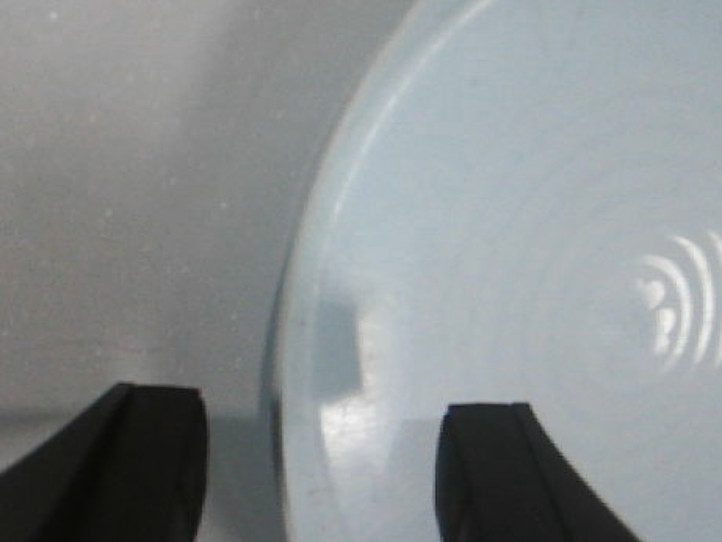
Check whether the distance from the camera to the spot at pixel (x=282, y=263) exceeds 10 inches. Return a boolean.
false
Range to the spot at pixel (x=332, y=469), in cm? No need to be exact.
That's 16 centimeters.
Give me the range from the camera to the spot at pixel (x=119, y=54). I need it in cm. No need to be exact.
I'd estimate 12 centimeters.
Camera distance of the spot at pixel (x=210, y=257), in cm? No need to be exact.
I'd say 14 centimeters.
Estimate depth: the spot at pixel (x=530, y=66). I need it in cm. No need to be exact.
16 centimeters.
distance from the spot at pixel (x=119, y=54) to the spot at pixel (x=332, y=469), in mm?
~88 millimeters
